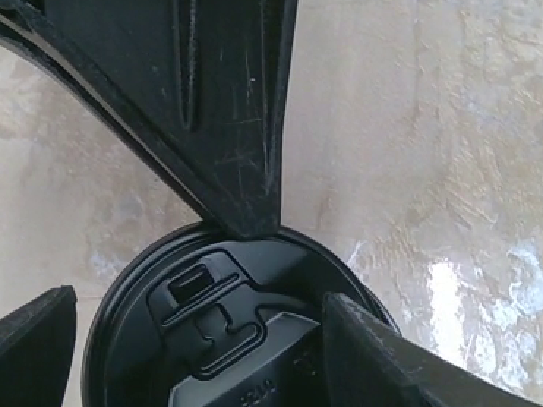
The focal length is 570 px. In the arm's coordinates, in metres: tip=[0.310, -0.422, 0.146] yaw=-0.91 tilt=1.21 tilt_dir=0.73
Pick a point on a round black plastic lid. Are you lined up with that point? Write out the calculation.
Round black plastic lid: pixel (205, 384)
Where the gripper would land, going straight down: (202, 313)
Gap right in the image ≈ 0.000 m
Gap up in the image ≈ -0.018 m
Image right, in the arm's axes = (cos(yaw), sin(yaw)) = (cos(-0.91), sin(-0.91)) = (0.614, -0.790)
Image up, in the arm's axes = (-sin(yaw), cos(yaw)) = (0.790, 0.614)
Move = gap right × image right + gap up × image up = 0.000 × (0.614, -0.790) + (-0.018) × (0.790, 0.614) = (-0.014, -0.011) m
New position = tip + move = (0.310, -0.422) + (-0.014, -0.011) = (0.296, -0.433) m
Distance to move = √((-0.014)² + (-0.011)²) = 0.018 m
Lined up (within 0.02 m)? 0.018 < 0.02, so yes
